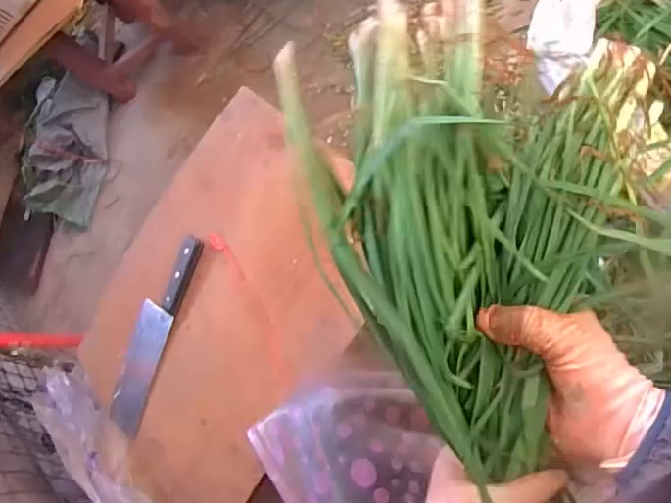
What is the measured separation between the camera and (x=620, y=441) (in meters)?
0.30

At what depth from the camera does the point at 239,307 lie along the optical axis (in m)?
0.69

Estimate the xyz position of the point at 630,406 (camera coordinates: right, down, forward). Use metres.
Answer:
(0.158, 0.088, 0.295)

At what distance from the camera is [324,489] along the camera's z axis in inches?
17.85

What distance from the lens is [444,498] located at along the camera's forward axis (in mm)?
359

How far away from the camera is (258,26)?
122.9 cm

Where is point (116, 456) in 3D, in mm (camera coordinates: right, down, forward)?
(-325, 273, 774)

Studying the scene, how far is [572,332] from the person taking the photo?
0.32 metres

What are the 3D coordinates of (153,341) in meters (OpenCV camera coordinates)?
(-0.238, 0.110, 0.741)

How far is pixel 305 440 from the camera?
1.572 ft

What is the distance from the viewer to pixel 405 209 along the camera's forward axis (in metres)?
0.32

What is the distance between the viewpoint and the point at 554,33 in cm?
53.4
